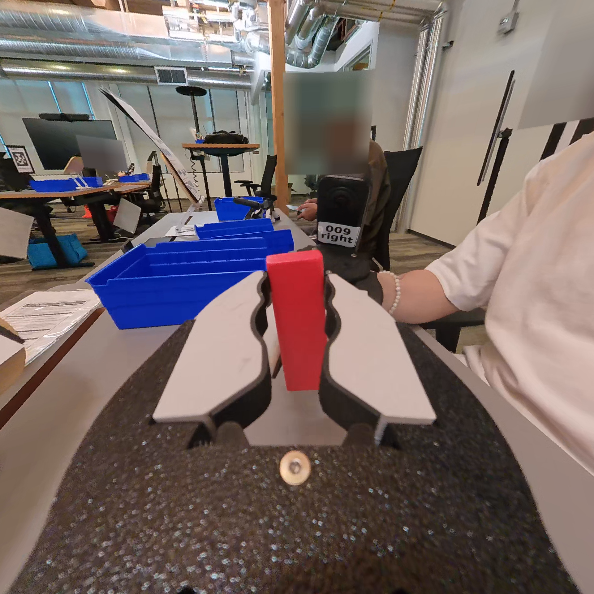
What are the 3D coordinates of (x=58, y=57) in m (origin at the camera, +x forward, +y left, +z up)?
(4.198, 4.015, 4.031)

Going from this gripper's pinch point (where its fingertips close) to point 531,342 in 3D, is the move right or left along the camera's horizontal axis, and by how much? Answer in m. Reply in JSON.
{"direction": "right", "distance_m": 0.312}

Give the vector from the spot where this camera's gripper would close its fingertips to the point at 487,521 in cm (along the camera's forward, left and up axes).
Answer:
(-10.1, -3.3, -4.9)

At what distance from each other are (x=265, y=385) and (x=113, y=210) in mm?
5463

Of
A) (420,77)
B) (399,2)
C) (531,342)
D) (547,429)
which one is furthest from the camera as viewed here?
(420,77)

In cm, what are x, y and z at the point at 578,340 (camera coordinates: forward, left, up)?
(28.6, -32.2, -5.0)

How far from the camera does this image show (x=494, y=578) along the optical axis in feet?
0.121

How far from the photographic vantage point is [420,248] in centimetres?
324.1

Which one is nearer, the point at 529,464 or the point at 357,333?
the point at 357,333

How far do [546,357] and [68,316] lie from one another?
779 millimetres

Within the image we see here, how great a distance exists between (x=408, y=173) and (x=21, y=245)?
3501 millimetres

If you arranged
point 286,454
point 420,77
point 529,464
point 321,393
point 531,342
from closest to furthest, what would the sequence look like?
1. point 286,454
2. point 321,393
3. point 529,464
4. point 531,342
5. point 420,77

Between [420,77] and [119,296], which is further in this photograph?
[420,77]

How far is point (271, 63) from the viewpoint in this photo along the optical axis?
317.5 centimetres

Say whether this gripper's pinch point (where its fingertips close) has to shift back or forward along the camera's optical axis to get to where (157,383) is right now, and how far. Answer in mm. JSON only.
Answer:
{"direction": "back", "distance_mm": 73}

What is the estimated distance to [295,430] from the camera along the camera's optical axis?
0.902 ft

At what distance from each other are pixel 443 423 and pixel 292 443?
0.240m

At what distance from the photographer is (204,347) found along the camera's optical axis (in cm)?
8.1

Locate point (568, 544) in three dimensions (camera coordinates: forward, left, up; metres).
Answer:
(0.189, -0.206, -0.188)

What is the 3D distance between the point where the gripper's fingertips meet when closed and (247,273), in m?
0.283

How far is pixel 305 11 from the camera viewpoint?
2.746 m

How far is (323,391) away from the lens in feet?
0.250

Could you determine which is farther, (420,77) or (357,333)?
(420,77)

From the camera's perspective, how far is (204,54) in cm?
445.5

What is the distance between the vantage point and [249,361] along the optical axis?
7.6 centimetres

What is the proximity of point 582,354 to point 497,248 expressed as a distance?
187 millimetres

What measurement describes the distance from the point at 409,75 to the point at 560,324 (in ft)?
14.358
